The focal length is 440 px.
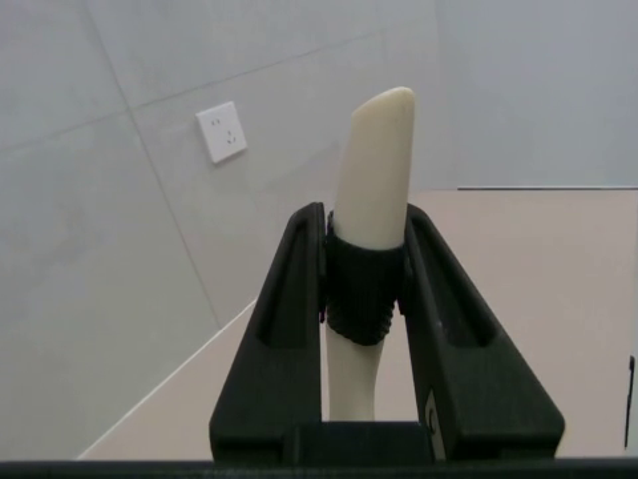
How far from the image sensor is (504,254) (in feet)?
2.22

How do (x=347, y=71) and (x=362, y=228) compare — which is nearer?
(x=362, y=228)

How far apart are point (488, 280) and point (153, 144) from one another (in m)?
0.50

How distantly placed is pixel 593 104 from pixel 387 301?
5.535 ft

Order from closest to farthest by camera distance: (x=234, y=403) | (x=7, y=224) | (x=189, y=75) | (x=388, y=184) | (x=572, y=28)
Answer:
(x=234, y=403), (x=388, y=184), (x=7, y=224), (x=189, y=75), (x=572, y=28)

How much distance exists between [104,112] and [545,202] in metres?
0.74

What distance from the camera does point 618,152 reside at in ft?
4.88

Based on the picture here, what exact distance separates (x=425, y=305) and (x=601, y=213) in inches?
30.88

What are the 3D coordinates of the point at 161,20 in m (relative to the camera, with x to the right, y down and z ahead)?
(-0.207, -0.287, 0.568)

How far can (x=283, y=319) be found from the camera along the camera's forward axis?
0.08 metres

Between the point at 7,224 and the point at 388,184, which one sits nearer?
the point at 388,184

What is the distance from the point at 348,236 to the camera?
0.327ft

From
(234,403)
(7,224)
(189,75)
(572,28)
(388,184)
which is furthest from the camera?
(572,28)

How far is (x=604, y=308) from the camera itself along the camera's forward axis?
0.51 metres

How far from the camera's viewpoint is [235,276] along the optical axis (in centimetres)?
70.1

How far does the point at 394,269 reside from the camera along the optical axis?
0.10m

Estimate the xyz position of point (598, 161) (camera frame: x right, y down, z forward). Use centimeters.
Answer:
(100.8, -28.0, 151.7)

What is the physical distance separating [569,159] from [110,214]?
1.56 m

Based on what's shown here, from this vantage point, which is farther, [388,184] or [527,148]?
[527,148]

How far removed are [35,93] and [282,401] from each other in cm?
51.7

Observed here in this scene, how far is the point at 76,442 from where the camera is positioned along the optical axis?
50.0 centimetres

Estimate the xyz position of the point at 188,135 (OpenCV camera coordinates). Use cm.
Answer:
(-18.5, -14.7, 61.1)

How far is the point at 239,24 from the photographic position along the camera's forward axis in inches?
26.81
